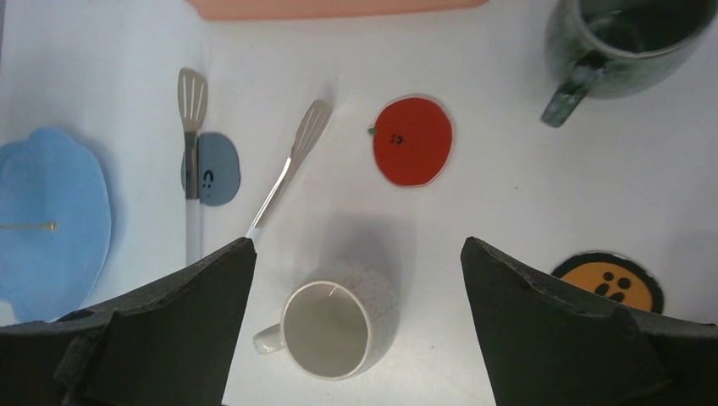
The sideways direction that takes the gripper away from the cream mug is right.
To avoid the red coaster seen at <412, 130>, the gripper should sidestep left.
